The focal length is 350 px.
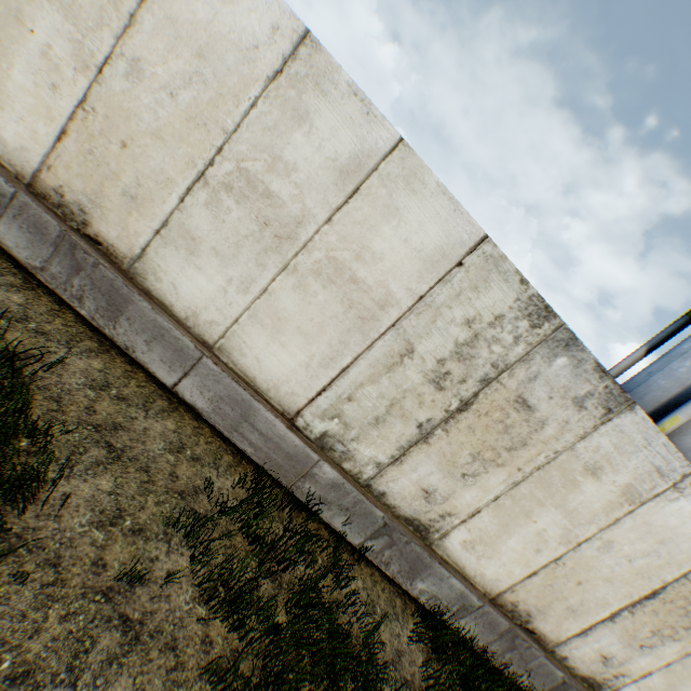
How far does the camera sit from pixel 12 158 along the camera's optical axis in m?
3.46

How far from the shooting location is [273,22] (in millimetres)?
3021

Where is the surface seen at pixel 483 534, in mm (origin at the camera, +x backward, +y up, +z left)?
(-4379, -2402, -1745)

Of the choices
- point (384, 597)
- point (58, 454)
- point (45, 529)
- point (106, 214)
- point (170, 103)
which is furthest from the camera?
point (384, 597)

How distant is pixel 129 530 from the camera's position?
9.17 feet

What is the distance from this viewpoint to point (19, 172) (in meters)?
3.49

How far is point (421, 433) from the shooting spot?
13.2 ft

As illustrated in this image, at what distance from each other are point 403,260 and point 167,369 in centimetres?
290

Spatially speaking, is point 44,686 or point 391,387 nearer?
point 44,686

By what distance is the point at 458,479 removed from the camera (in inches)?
165

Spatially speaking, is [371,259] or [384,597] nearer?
[371,259]

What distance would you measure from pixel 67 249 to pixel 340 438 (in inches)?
142

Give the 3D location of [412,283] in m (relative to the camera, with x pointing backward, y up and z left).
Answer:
(-3.57, 0.64, -0.70)

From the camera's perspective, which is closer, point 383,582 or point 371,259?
point 371,259

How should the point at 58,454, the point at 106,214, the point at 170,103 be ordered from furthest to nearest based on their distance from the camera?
the point at 106,214 > the point at 170,103 > the point at 58,454

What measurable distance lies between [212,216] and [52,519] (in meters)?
2.85

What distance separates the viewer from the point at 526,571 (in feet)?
14.8

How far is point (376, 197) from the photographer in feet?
11.0

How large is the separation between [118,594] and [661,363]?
50.6ft

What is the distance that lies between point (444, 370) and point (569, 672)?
5.00 meters

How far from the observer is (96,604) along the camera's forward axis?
2326mm

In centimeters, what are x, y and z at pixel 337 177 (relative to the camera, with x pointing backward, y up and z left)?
(-333, 162, 8)

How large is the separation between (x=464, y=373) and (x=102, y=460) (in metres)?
3.61
